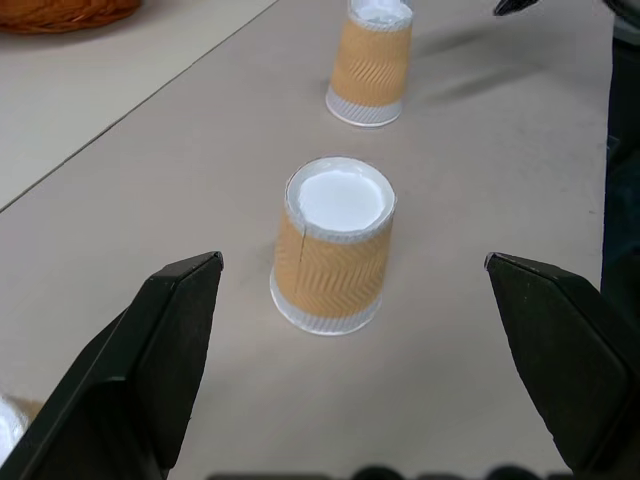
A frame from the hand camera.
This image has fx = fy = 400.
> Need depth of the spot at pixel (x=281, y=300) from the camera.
It's roughly 23.5 centimetres from the lens.
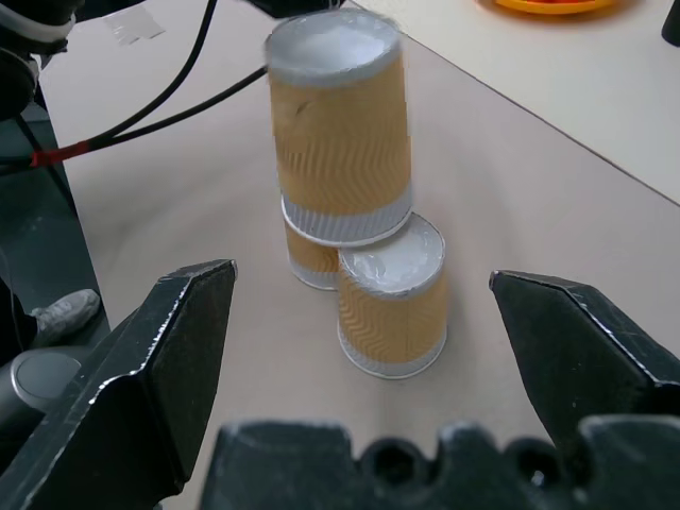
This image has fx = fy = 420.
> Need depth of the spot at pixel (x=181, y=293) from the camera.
It's roughly 7.0 centimetres from the lens.
